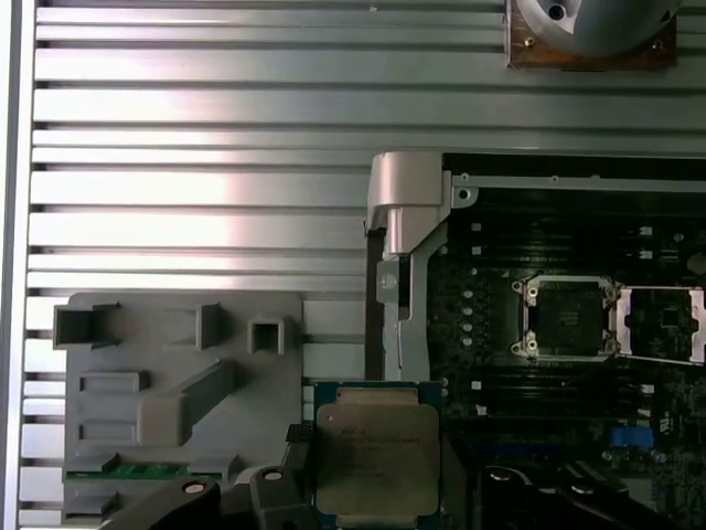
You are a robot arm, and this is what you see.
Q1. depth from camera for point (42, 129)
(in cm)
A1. Depth: 41.8cm.

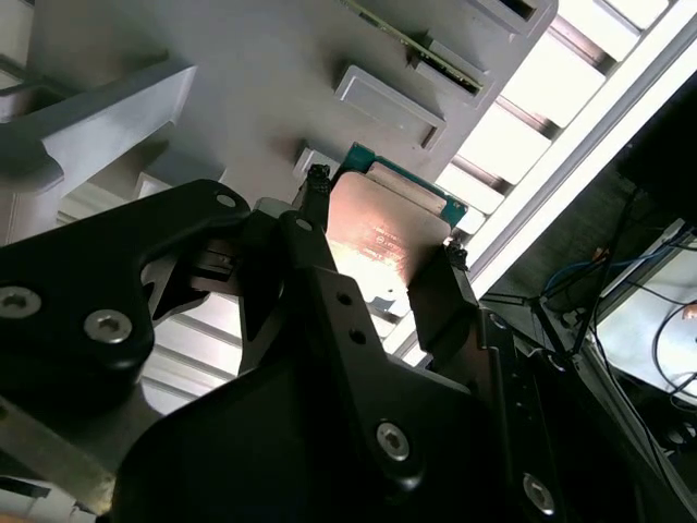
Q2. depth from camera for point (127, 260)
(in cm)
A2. Depth: 7.6cm.

